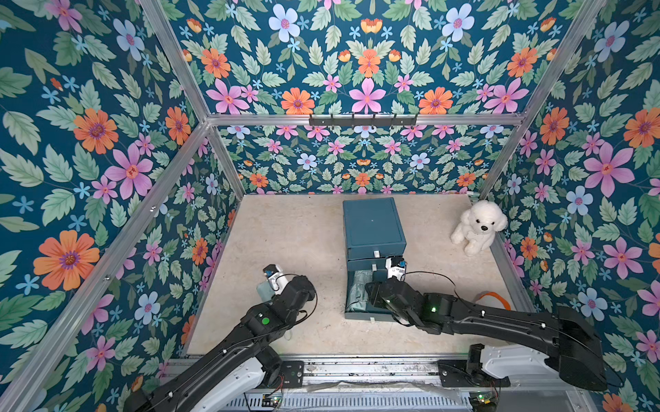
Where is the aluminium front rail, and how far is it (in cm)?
(422, 384), 73.8 cm
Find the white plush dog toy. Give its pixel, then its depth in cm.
(479, 225), 90.6 cm
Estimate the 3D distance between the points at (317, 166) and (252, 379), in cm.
82.8
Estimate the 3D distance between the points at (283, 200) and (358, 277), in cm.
55.9
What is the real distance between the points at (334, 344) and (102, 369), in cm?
57.2
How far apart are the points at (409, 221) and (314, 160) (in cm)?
50.5
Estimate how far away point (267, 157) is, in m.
1.100
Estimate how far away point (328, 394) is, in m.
0.721
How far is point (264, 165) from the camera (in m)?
1.141
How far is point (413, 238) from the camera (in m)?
1.068
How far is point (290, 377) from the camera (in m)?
0.746
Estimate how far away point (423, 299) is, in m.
0.606
